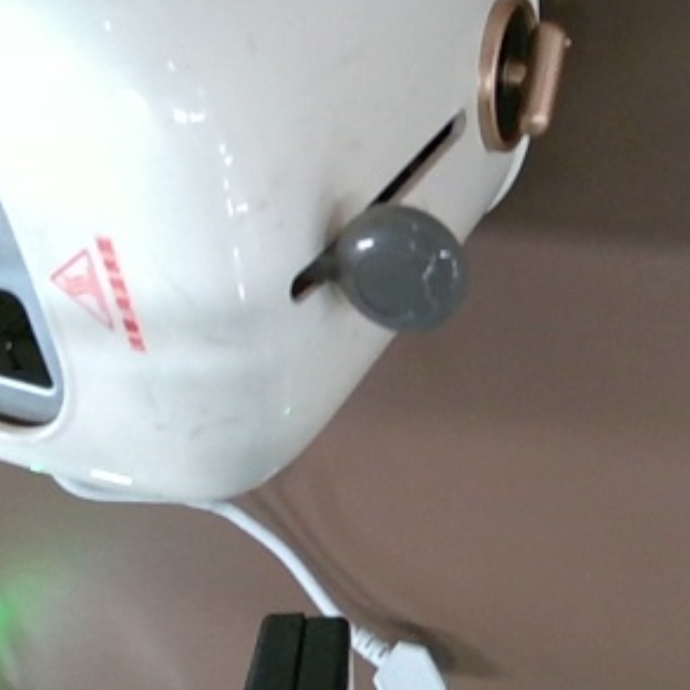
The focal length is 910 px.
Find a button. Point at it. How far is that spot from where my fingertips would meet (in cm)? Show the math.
Where the fingertips would meet: pixel (313, 645), depth: about 15.5 cm
Button: pixel (399, 264), depth: about 15.1 cm
Forward = object depth - fingertip depth = 15.1 - 15.5 = -0.4 cm
Right of the fingertips: about 1.4 cm
Down from the fingertips: about -6.5 cm
Total distance = sqrt(forward^2 + right^2 + down^2) = sqrt((-0.4)^2 + 1.4^2 + (-6.5)^2) = 6.7 cm
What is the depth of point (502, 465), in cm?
37.5
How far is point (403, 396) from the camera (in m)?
0.38
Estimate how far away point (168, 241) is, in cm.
14.8
